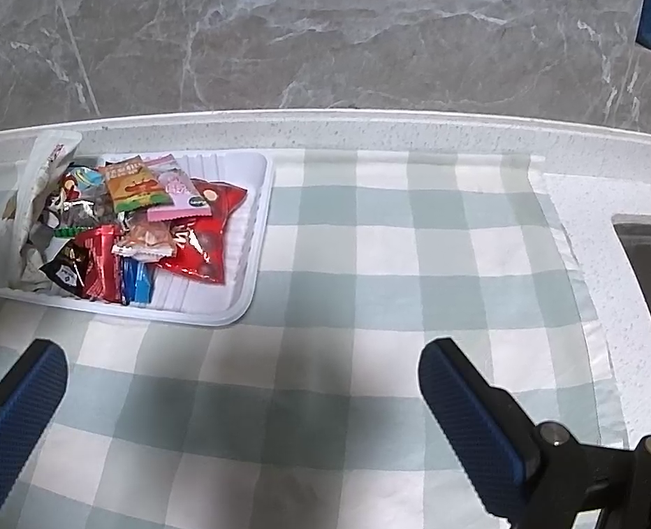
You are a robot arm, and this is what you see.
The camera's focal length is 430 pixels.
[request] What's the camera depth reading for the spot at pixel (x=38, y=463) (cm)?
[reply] 23.3 centimetres
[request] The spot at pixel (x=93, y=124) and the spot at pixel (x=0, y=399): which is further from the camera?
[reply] the spot at pixel (x=93, y=124)
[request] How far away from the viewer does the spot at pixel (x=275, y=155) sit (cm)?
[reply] 42.8 centimetres
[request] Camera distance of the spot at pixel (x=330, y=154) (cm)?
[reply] 42.8 centimetres
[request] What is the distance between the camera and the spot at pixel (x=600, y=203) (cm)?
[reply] 41.8 centimetres
